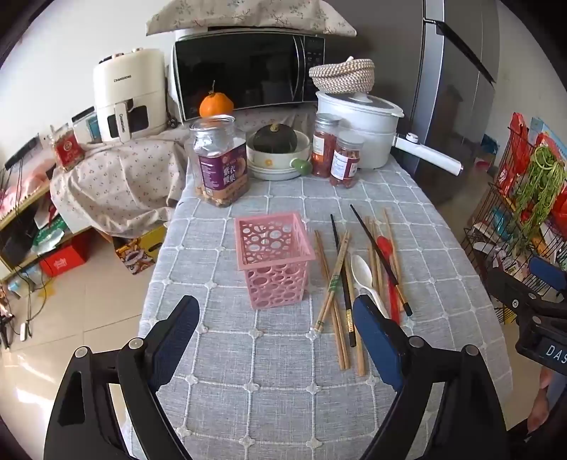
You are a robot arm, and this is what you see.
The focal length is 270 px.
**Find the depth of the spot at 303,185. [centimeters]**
around 47.7 cm

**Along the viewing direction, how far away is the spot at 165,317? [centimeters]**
around 26.6 cm

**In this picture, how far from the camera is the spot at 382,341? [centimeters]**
around 6.7 cm

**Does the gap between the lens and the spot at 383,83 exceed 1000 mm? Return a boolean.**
false

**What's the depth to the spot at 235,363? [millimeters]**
around 229 mm

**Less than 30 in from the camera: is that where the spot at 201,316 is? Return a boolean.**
true

